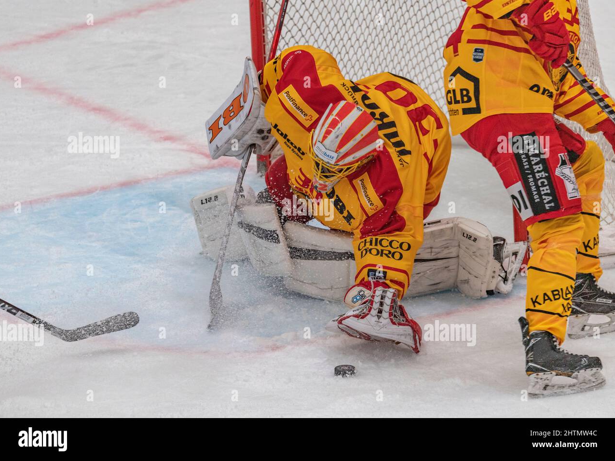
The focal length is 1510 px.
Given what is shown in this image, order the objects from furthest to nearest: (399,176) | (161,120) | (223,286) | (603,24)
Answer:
(603,24), (161,120), (223,286), (399,176)

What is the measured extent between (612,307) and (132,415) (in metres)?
1.82

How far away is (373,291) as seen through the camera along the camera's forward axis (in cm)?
450

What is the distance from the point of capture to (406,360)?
462cm

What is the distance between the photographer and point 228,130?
18.3 feet

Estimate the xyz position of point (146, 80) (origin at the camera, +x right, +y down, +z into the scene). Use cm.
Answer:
(-106, -98, 993)

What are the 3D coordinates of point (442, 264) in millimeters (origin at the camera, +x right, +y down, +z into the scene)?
(494, 123, 5555)

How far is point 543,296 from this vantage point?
4.02 meters

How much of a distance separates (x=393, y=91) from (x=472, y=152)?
349cm

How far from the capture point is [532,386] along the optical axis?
3.94 m

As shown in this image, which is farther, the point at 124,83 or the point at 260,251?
the point at 124,83

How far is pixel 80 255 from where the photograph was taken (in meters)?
6.07

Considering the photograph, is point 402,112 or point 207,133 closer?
point 402,112

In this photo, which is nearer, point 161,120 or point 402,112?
point 402,112

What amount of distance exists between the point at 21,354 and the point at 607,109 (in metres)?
1.93

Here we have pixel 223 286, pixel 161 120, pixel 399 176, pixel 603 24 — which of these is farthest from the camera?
pixel 603 24

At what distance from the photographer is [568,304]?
13.3ft

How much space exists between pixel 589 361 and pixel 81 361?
60.1 inches

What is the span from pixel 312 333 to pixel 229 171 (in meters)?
3.04

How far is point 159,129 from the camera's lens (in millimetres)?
8844

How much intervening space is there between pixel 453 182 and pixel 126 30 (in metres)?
4.19

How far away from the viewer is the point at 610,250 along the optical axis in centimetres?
616

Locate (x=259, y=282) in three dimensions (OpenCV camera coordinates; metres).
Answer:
(-0.18, 0.20, 5.73)
